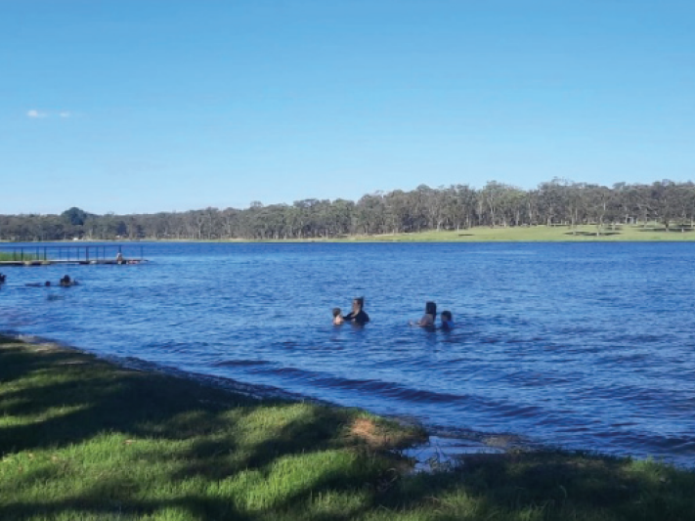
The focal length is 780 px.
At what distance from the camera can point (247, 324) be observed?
31.8 meters

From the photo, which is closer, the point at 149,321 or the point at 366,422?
the point at 366,422

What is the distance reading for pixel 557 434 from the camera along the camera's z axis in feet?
43.1

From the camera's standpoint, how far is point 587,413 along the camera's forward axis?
577 inches

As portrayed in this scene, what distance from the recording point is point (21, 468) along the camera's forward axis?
25.2 ft

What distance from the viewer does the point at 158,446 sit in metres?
8.79

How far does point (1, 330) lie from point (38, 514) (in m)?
22.8

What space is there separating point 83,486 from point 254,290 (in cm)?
4418

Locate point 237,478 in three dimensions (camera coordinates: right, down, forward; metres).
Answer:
(-1.07, 2.12, 7.54)

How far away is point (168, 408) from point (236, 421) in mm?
1288

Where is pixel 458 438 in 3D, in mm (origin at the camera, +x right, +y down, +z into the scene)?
(1726, 2757, 12006)

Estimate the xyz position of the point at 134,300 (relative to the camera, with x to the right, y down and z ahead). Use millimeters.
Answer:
(-12363, 2328, 45071)

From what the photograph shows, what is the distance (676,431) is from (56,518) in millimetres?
10538

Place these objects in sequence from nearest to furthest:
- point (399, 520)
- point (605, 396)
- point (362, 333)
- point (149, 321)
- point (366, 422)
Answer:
point (399, 520) → point (366, 422) → point (605, 396) → point (362, 333) → point (149, 321)

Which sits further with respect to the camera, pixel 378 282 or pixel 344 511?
pixel 378 282

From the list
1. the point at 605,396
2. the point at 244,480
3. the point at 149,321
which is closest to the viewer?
the point at 244,480

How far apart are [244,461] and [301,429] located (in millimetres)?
2037

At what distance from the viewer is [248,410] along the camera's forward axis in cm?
1156

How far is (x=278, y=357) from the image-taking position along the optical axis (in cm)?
2281

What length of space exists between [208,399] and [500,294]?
3402 centimetres

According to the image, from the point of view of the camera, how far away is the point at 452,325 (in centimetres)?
2927

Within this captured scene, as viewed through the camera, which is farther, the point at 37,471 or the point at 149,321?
the point at 149,321

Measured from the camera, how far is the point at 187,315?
118 ft
